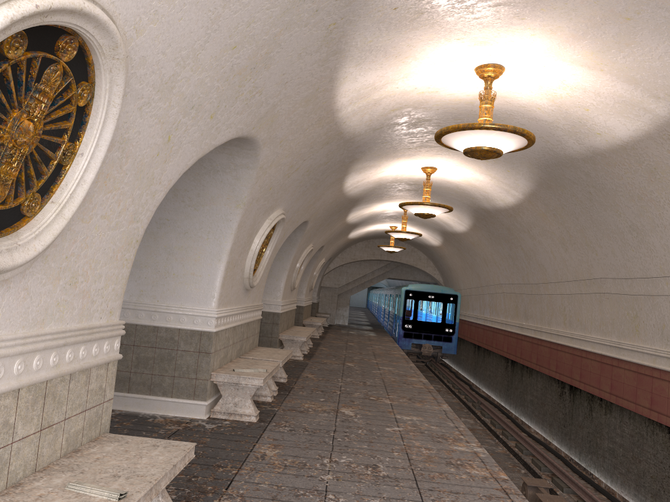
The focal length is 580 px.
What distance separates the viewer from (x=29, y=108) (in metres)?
2.27

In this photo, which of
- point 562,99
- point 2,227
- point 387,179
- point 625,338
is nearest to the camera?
point 2,227

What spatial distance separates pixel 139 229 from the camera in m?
3.85

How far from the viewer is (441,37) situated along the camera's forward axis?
17.1 feet

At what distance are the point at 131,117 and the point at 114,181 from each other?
0.39 metres

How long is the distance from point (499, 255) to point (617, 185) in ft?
23.6

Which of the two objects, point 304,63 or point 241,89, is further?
point 304,63

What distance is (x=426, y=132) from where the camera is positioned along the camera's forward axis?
331 inches

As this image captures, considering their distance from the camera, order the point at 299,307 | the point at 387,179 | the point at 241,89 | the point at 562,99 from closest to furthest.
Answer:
1. the point at 241,89
2. the point at 562,99
3. the point at 387,179
4. the point at 299,307

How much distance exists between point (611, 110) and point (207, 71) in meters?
4.45

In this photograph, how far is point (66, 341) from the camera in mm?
3117

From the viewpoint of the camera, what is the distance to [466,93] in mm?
6748

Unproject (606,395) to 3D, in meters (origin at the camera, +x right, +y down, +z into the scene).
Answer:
(4.21, 2.24, 9.02)

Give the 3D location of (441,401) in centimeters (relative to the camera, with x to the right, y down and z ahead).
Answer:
(168, 237, 910)

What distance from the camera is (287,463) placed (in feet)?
17.0

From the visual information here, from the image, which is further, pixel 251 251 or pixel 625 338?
pixel 625 338

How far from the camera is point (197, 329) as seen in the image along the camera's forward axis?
6.55 meters

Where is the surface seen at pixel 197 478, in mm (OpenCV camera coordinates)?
(-1078, 1789, 4565)

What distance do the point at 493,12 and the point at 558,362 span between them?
8.16 metres

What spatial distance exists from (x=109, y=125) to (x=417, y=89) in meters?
4.40

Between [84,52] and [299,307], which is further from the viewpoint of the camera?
[299,307]

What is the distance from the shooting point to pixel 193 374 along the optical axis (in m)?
6.53

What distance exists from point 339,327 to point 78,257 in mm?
21959
